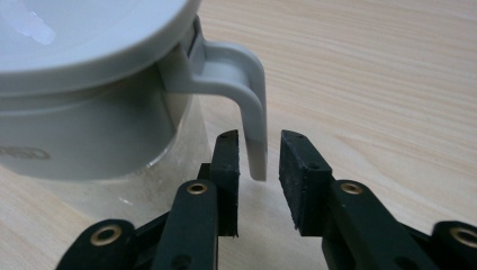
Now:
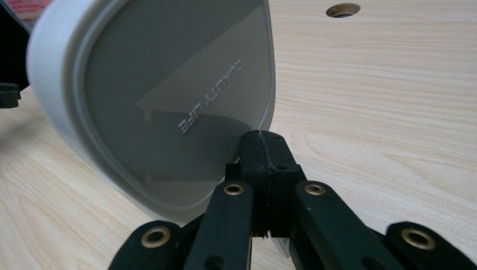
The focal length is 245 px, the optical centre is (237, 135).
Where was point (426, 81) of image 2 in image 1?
[382, 63]
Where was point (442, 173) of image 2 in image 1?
[391, 161]
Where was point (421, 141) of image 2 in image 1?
[373, 124]
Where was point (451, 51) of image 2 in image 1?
[406, 36]
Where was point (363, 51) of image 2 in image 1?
[322, 23]
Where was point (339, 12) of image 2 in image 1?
out of view
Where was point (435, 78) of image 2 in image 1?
[390, 61]
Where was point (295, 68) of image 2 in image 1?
[247, 30]
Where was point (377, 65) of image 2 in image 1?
[335, 40]
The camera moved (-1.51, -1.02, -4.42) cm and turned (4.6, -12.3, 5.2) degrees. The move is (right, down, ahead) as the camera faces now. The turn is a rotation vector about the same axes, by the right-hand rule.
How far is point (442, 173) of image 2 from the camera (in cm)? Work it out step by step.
In image 1: (391, 161)
Lens distortion: small
With the camera's turn undone = (391, 161) rotated by (-4.6, 12.3, -5.2) degrees = (483, 168)
Parallax in x = 483 − 442 = 41 px
Pixels from centre = 483 − 237 = 246 px
Depth = (focal length × move right − pixels from centre × move ahead) ÷ parallax = (245 × (-1.51) − 246 × (-4.42)) ÷ 41 = (-369.95 − (-1087.32)) ÷ 41 = 717.37 ÷ 41 = 17.5 cm
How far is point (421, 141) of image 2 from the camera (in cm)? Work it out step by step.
In image 1: (373, 124)
Lens distortion: small
With the camera's turn undone = (373, 124) rotated by (-4.6, 12.3, -5.2) degrees = (451, 127)
Parallax in x = 451 − 421 = 30 px
Pixels from centre = 451 − 237 = 214 px
Depth = (focal length × move right − pixels from centre × move ahead) ÷ parallax = (245 × (-1.51) − 214 × (-4.42)) ÷ 30 = (-369.95 − (-945.88)) ÷ 30 = 575.93 ÷ 30 = 19.2 cm
